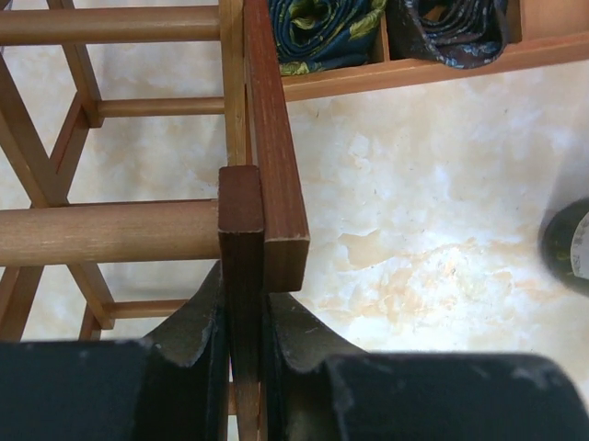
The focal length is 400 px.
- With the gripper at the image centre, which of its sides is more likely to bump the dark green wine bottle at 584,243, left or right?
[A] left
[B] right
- [B] right
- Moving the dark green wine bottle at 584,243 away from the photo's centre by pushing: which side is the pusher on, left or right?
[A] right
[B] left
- [B] left
